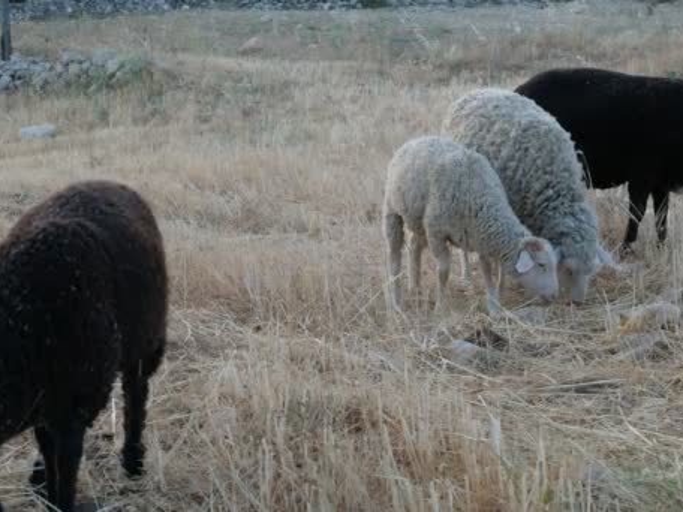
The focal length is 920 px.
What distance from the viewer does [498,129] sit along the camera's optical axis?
756 cm

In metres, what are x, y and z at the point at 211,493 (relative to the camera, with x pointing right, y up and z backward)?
(-0.51, -0.93, -3.57)

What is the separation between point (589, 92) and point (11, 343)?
633 cm

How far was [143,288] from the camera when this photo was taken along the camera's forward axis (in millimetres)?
3898

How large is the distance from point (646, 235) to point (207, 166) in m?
5.67

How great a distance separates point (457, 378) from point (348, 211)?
4433 millimetres

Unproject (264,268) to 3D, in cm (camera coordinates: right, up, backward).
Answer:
(-58, -10, -692)

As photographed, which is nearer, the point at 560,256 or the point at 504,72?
the point at 560,256

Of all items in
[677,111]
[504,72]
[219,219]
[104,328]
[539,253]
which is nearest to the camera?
[104,328]

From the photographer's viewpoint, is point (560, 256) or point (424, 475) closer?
point (424, 475)

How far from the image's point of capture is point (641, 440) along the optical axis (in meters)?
4.26

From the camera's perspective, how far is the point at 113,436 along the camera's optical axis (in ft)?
14.7

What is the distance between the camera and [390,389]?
4530mm

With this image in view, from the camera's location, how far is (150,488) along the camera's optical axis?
12.9 ft

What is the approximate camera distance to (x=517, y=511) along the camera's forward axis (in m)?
3.23

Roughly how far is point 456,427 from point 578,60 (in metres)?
18.0

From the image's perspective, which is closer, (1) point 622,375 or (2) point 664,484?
(2) point 664,484

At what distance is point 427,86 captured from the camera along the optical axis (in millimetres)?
19394

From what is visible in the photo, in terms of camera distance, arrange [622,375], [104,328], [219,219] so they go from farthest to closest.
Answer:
[219,219] → [622,375] → [104,328]

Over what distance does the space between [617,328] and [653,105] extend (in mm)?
2950

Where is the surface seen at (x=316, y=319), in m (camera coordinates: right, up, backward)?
(-0.17, -0.43, -6.17)

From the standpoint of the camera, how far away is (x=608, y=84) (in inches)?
323

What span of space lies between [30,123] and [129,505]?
17.3 m
